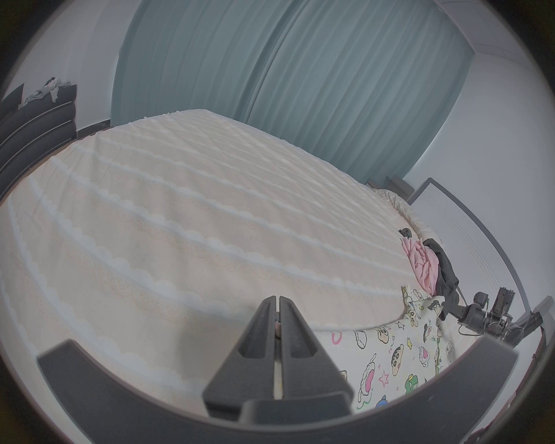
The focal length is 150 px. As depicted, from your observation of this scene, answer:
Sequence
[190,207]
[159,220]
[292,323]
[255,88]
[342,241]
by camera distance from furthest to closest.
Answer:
[255,88]
[342,241]
[190,207]
[159,220]
[292,323]

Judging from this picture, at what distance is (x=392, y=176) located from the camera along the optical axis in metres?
1.345

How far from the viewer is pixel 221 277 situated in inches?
6.27

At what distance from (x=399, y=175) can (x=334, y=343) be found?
6.214 ft

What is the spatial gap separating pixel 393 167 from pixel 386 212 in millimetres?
936

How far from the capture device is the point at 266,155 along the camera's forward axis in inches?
20.36

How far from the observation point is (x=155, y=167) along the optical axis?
9.21 inches

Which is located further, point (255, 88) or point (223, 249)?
point (255, 88)

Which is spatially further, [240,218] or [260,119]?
[260,119]

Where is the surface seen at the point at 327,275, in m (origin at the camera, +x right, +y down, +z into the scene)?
(0.083, 0.088, 0.231)

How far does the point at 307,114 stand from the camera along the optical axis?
102.4cm

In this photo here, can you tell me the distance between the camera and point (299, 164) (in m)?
0.621

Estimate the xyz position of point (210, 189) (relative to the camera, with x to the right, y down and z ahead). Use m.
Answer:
(-0.122, -0.060, 0.258)

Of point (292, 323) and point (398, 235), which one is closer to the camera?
point (292, 323)

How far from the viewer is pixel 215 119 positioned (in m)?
0.671

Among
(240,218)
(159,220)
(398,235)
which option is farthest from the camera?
(398,235)

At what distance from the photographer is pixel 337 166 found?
1.299 m

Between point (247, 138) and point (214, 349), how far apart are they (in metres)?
0.693

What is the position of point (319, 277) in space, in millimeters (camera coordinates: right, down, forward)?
(67, 86, 222)

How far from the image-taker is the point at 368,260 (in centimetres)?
32.0

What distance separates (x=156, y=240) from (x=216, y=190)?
0.144m

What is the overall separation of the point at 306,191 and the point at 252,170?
0.167 metres

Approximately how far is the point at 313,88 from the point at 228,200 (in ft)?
4.002
